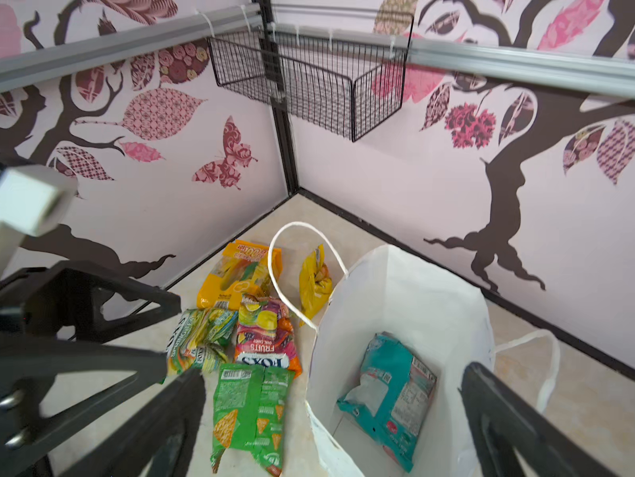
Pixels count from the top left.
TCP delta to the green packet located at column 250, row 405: 12.4 centimeters to the left; 33.2 centimeters down; 19.3 centimeters forward
